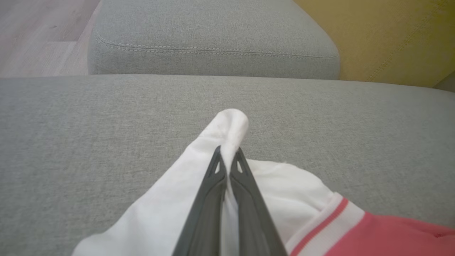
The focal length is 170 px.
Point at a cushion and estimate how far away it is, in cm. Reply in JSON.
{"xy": [217, 37], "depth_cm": 31.1}
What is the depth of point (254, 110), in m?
0.171
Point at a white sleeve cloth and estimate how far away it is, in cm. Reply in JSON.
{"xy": [149, 215], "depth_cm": 9.4}
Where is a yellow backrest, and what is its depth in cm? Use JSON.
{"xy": [392, 35], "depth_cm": 35.2}
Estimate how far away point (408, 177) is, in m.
0.146
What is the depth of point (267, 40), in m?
0.339
